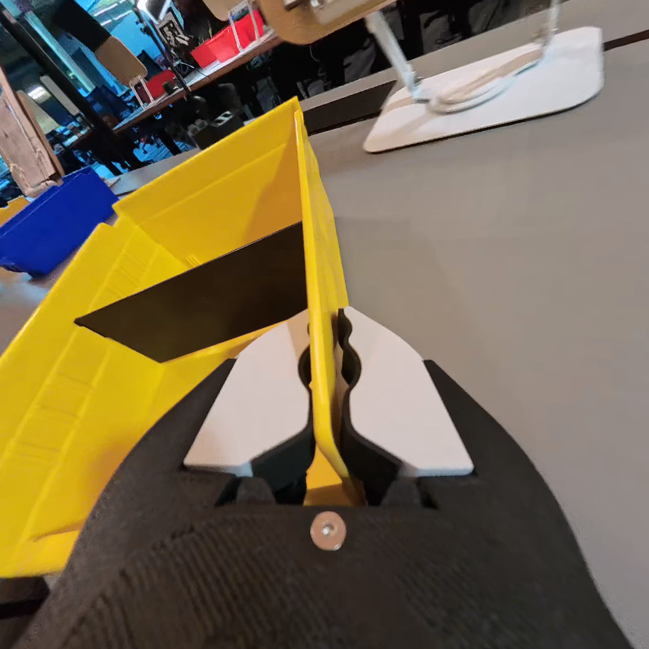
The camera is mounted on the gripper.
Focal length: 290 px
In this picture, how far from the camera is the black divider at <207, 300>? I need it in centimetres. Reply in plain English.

Relative to the camera, the black divider at <207, 300> sits at a depth of 22.1cm.

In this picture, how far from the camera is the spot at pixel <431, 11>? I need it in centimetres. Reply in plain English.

Relative to the camera, the spot at pixel <431, 11> sits at a depth of 161.1cm.

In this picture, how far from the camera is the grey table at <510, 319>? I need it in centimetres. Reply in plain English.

Relative to the camera, the grey table at <510, 319> sits at a depth of 17.2cm.

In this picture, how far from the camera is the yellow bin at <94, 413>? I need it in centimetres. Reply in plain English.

Relative to the camera, the yellow bin at <94, 413> sits at a depth of 21.5cm.

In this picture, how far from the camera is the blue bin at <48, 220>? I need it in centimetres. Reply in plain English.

Relative to the camera, the blue bin at <48, 220> sits at a depth of 69.2cm.

